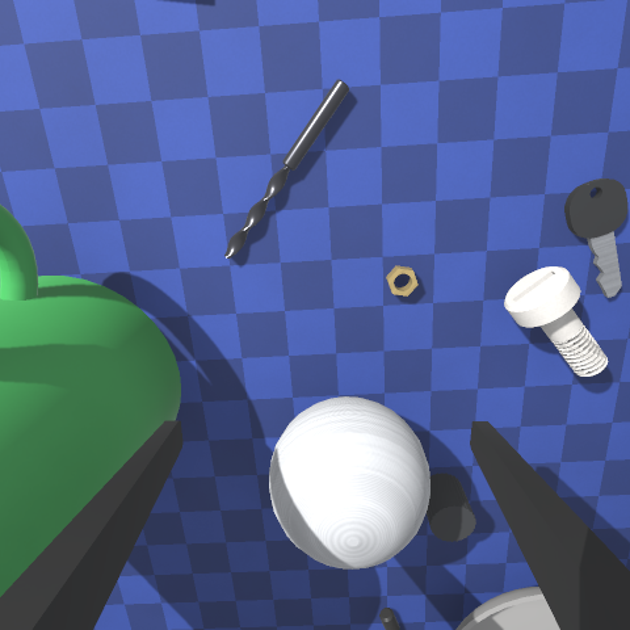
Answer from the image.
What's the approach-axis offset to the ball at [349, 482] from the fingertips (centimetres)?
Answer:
0.7 cm
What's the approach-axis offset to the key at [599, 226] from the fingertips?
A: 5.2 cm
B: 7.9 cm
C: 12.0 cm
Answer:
A
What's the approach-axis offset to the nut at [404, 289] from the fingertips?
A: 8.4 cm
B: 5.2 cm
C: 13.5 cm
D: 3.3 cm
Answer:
B
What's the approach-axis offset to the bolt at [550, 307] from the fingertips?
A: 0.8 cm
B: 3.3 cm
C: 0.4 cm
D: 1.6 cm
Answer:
B
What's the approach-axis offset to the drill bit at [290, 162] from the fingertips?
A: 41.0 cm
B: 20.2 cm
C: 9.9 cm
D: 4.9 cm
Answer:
D
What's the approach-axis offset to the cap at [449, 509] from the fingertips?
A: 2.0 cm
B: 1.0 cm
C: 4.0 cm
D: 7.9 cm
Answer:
C
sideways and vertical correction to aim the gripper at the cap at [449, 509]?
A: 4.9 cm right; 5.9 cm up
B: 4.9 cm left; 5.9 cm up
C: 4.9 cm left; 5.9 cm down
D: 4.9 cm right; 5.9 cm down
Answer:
D
